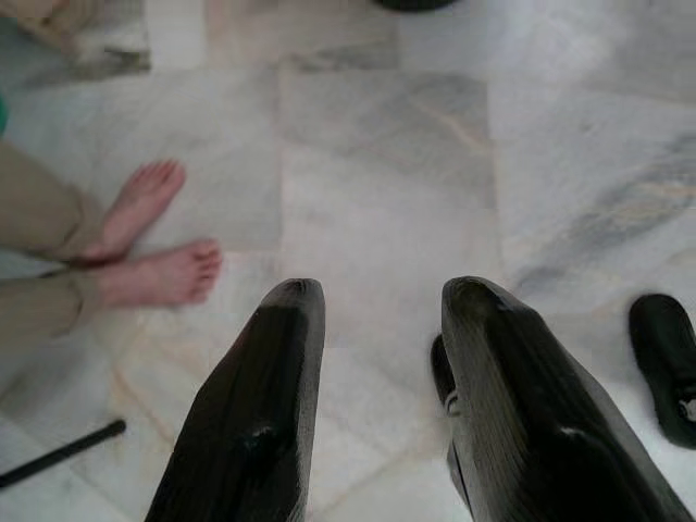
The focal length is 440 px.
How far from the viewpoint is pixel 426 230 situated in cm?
65.6

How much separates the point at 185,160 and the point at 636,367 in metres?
0.755

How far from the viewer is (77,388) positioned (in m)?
0.781

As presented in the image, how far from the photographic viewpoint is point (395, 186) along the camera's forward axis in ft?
2.194

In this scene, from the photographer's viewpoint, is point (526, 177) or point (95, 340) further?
point (95, 340)

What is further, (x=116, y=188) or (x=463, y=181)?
(x=116, y=188)

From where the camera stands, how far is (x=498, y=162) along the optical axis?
64.4cm

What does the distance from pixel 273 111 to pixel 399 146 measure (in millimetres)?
216

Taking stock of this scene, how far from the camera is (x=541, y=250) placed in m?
0.627

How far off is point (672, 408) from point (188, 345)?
2.282 feet

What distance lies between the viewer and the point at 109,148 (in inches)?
31.35

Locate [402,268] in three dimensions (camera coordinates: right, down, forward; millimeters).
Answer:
(73, 2, 659)

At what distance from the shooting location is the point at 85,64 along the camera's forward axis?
824 mm

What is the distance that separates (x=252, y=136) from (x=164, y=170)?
16.6 centimetres

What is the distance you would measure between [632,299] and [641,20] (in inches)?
15.63

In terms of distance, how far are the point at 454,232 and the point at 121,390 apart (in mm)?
613

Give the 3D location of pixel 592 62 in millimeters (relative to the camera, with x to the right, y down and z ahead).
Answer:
(342, -294, 632)

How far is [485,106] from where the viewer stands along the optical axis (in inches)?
25.69

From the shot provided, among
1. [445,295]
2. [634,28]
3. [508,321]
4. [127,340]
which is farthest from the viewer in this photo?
[127,340]

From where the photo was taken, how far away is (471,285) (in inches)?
3.53

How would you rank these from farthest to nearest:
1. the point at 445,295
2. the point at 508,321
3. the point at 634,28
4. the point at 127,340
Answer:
the point at 127,340 > the point at 634,28 > the point at 445,295 > the point at 508,321

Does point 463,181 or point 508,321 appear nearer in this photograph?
point 508,321

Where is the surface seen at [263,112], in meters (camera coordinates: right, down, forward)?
(-0.147, -0.252, 0.720)
